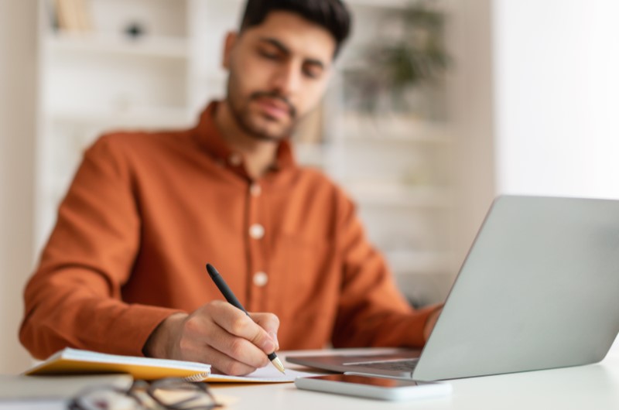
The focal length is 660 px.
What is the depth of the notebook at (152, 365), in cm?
60.8
